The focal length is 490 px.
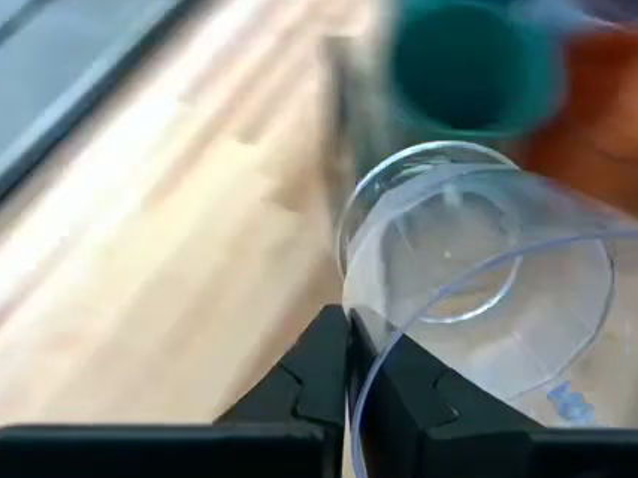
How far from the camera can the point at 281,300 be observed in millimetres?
472

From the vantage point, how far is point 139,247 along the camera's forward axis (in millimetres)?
495

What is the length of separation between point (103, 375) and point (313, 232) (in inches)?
9.56

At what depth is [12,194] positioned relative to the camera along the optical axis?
50.5 centimetres

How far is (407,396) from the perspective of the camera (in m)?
0.066

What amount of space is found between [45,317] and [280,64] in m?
0.385

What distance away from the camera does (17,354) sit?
45.1 cm

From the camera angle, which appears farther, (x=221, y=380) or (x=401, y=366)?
(x=221, y=380)

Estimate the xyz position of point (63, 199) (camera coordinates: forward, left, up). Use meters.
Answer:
(0.517, 0.277, 0.043)

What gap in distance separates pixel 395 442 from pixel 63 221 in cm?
52.3

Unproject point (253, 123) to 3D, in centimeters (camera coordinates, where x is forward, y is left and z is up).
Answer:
(55.7, 7.6, 13.3)

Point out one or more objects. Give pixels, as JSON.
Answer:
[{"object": "empty clear plastic cup", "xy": [486, 296]}]

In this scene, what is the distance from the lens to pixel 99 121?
55.1cm

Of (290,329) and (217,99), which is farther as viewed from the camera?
(217,99)

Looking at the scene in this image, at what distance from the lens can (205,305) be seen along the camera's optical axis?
47.0 cm

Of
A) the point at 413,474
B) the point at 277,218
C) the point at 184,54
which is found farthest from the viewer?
the point at 184,54

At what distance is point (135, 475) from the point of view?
0.034 meters

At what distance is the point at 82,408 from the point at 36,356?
0.071 metres
